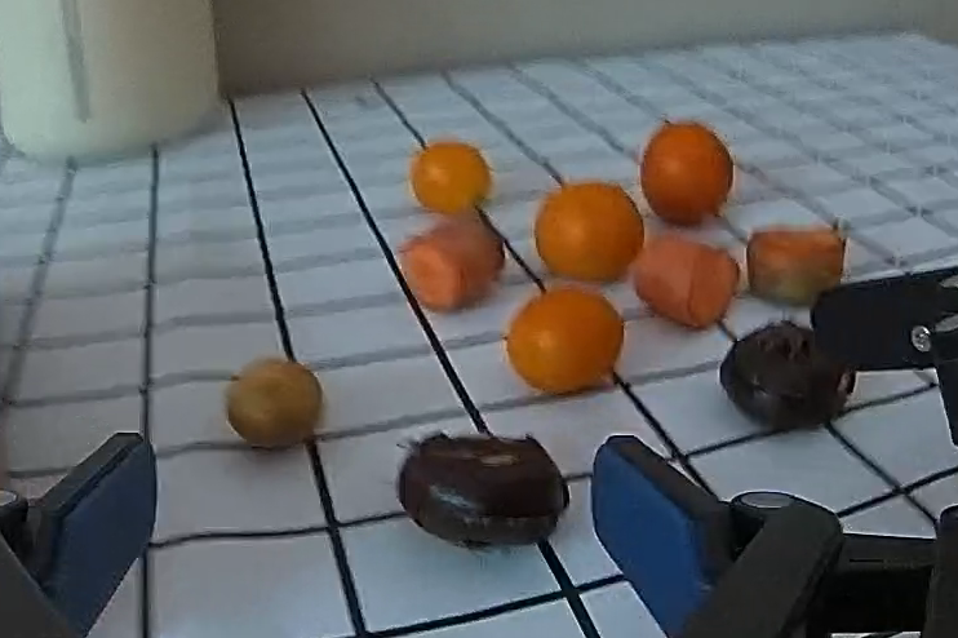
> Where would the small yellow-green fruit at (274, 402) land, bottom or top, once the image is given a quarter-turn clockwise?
top
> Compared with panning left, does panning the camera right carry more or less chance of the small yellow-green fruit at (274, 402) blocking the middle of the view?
less
